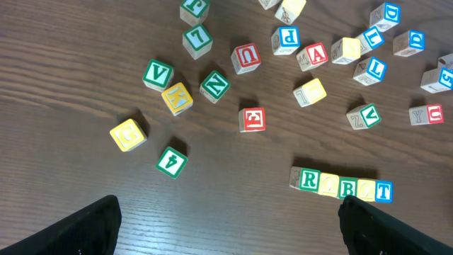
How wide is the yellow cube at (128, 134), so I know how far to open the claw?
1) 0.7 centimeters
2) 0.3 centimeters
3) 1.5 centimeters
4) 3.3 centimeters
4) 3.3 centimeters

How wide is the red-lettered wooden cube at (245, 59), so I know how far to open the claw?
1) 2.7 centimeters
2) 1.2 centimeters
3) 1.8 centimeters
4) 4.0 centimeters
4) 4.0 centimeters

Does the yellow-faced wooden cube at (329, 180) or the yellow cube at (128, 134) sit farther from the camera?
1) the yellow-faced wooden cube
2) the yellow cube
1) the yellow-faced wooden cube

